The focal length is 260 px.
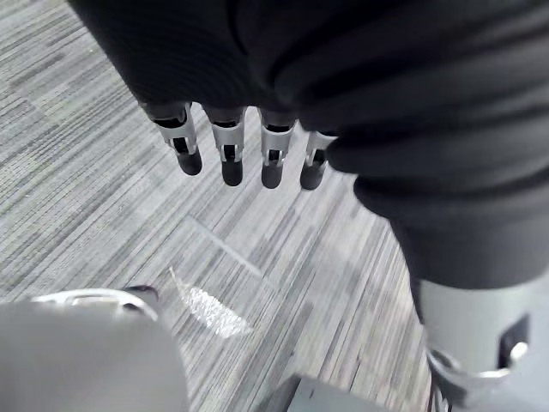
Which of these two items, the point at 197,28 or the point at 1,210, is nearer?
the point at 197,28

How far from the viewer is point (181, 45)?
0.255ft

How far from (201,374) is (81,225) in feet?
1.25

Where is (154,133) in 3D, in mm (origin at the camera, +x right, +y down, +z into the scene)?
(-295, -187, 603)

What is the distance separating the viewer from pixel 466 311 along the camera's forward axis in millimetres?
103

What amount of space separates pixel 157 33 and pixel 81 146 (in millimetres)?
607

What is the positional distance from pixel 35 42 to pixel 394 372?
1173mm

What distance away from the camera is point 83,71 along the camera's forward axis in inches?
22.08

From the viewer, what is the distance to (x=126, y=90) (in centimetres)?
59.3

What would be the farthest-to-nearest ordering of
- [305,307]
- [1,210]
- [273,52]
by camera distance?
[305,307] → [1,210] → [273,52]

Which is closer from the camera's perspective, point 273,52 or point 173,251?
point 273,52

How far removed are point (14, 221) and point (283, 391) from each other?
639 millimetres

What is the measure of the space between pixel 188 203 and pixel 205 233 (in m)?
0.08

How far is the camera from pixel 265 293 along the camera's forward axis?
62.8 centimetres

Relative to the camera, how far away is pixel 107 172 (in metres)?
0.55

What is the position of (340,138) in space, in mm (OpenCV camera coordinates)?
(20, -26, 88)

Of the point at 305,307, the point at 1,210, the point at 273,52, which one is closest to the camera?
the point at 273,52

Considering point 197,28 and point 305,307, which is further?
point 305,307

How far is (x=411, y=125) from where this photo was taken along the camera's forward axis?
6.8cm

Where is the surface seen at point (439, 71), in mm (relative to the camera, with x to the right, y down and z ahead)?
(37, -34, 61)

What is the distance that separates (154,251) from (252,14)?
56.6cm

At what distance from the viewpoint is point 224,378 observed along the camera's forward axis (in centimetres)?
54.7

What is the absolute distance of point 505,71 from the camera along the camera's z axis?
5.8 centimetres
